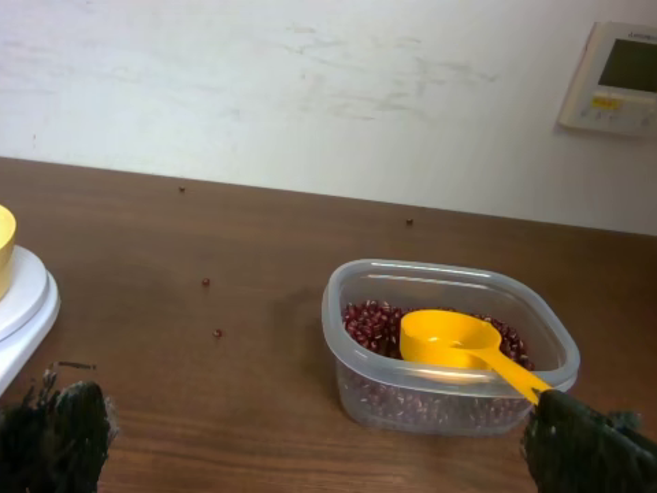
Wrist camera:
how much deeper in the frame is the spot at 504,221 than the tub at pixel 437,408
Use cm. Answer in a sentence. The extra depth of the spot at 504,221 over the tub at pixel 437,408 is 36.6 cm.
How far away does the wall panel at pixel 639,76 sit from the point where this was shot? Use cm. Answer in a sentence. The depth of the wall panel at pixel 639,76 is 55.3 cm.
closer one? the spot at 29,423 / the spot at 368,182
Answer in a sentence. Of the spot at 29,423 and the spot at 368,182, the one in front from the camera's view is the spot at 29,423.
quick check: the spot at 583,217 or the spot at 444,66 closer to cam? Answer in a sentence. Between the spot at 583,217 and the spot at 444,66, the one closer to the camera is the spot at 444,66.
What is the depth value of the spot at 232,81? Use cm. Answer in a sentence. The distance between the lens and the spot at 232,81 is 54.9 cm.
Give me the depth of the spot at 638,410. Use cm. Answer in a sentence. The distance between the lens and the spot at 638,410 is 34.7 cm.
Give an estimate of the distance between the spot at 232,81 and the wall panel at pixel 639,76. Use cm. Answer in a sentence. Going straight from the spot at 232,81 to the wall panel at pixel 639,76 covers 50.8 cm.
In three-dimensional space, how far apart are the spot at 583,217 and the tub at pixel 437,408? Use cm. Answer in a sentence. The straight-line distance between the spot at 583,217 and the tub at pixel 437,408 is 51.3 cm.
